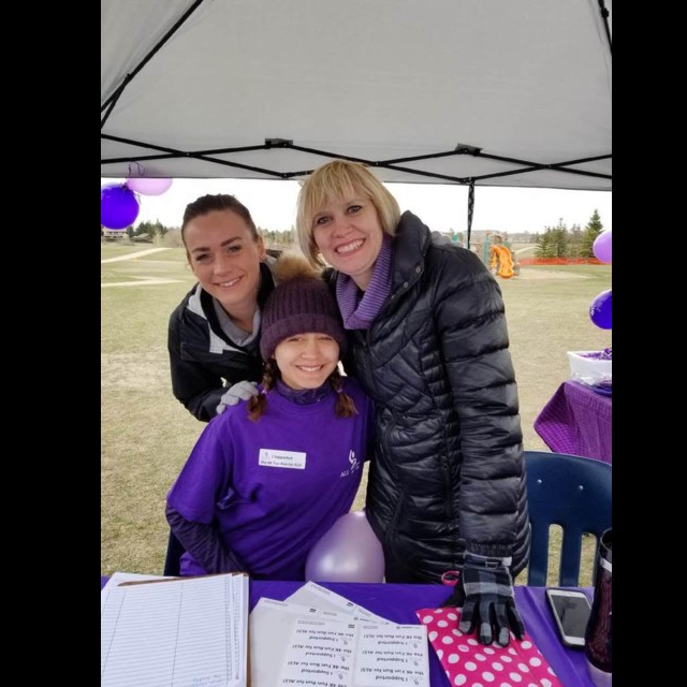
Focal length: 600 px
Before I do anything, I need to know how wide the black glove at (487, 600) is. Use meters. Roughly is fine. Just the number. 0.1
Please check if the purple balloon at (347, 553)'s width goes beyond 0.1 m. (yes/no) Yes.
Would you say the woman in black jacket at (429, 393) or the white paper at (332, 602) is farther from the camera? woman in black jacket
